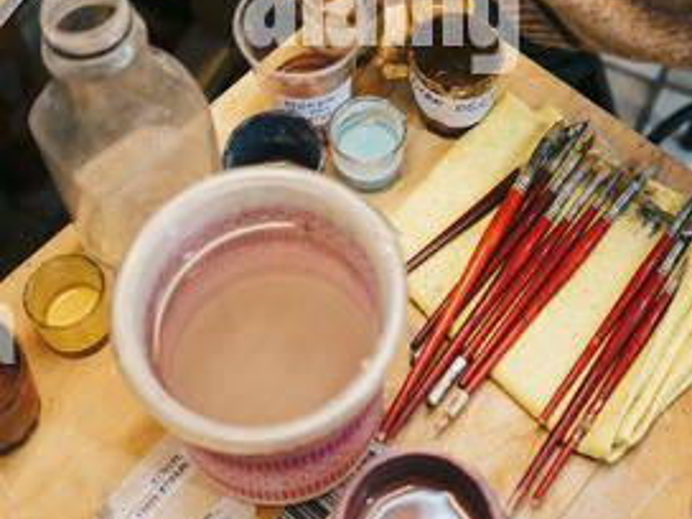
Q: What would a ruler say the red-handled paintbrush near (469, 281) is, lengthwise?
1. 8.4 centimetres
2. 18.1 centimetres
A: 2
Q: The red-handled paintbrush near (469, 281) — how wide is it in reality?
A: 0.9 centimetres
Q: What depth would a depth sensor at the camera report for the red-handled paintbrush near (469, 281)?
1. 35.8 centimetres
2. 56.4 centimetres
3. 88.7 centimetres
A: 3
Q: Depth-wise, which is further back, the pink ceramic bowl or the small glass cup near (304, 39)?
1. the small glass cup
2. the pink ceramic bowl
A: 1
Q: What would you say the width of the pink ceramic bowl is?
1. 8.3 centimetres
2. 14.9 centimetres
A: 2
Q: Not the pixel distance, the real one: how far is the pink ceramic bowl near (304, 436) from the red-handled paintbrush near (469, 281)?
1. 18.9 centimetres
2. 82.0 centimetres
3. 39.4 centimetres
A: 1
